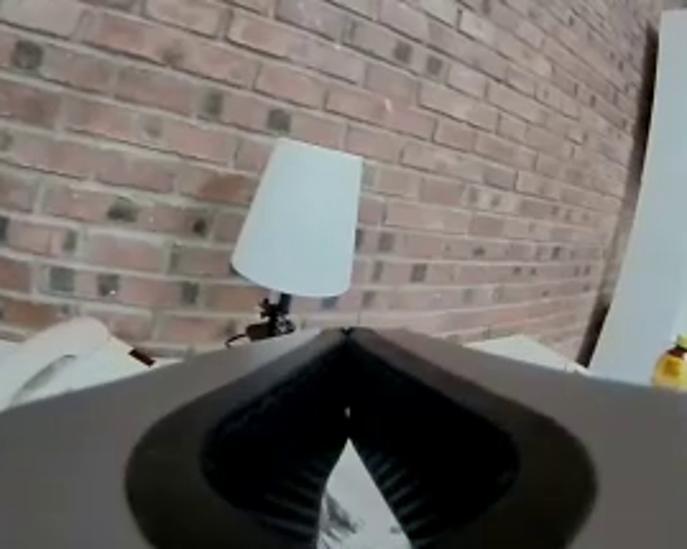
Given 88 cm, is the spot at (220, 80) nearer the camera than that?
(1) Yes (2) No
-> 1
between the spot at (634, 100) and the spot at (264, 159) which is further from camera
(1) the spot at (264, 159) (2) the spot at (634, 100)
-> 2
Let me know the depth of the spot at (77, 292).
(1) 51.6 cm (2) 158.8 cm (3) 90.5 cm
-> 1
What's the z-distance of the spot at (619, 49) from the camera?
(1) 181.3 cm (2) 97.1 cm
-> 2
